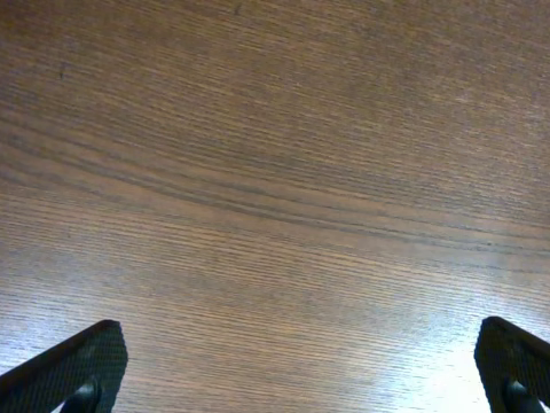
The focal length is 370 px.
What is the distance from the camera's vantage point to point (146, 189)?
195 mm

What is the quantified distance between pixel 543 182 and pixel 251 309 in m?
0.18

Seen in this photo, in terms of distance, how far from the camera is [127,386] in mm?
217

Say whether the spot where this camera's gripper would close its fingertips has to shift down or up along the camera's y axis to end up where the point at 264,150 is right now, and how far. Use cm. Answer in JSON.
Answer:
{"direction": "up", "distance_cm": 6.2}

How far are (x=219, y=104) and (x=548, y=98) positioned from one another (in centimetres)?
17.5

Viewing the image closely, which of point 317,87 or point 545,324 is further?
point 545,324

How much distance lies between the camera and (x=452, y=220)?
20.2 centimetres

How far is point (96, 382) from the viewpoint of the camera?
8.6 centimetres

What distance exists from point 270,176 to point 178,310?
9.0 centimetres

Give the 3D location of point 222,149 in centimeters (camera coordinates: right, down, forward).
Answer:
(-2.6, -2.9, 19.2)

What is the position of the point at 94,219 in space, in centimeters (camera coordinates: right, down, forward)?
(-9.2, 0.7, 19.8)

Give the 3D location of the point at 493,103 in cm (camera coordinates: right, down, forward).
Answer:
(11.6, -5.5, 18.9)

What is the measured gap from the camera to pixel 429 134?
0.630 feet

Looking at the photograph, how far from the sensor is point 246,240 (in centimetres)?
20.2

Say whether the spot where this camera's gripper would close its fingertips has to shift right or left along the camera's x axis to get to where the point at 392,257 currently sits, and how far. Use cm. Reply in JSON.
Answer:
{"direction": "right", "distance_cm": 6.0}

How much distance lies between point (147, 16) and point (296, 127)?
8.7cm

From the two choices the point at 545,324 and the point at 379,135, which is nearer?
the point at 379,135

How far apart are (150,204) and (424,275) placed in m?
0.16

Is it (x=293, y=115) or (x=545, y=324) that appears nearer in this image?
(x=293, y=115)

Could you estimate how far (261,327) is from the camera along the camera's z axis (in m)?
0.21

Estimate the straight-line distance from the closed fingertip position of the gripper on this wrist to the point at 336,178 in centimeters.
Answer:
11.5

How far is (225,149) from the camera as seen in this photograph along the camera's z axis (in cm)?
19.2

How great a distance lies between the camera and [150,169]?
193mm

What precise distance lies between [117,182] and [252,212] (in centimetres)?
7.0

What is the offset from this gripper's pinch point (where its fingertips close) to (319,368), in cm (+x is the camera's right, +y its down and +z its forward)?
(2.0, 6.2, 12.3)
